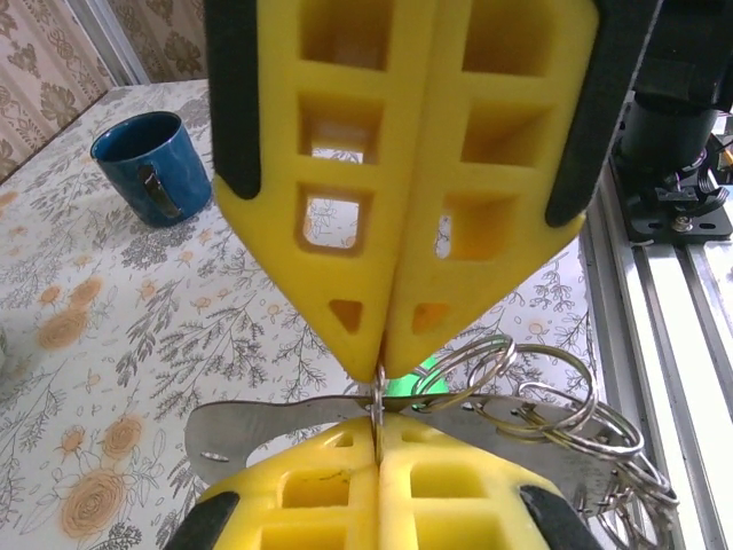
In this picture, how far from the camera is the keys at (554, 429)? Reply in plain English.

The keys at (554, 429) is at a depth of 0.104m.

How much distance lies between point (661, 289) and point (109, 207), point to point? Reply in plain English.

Between point (661, 289) and point (109, 207), the distance is 0.550m.

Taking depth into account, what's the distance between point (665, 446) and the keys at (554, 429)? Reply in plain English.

The distance from point (665, 446) to the keys at (554, 429) is 0.199m.

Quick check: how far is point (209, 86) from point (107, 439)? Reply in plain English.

Measured point to point, point (209, 86) and point (107, 439) are 0.335m apart.

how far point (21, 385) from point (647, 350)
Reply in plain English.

Point (21, 385) and point (647, 350) are 0.467m apart.

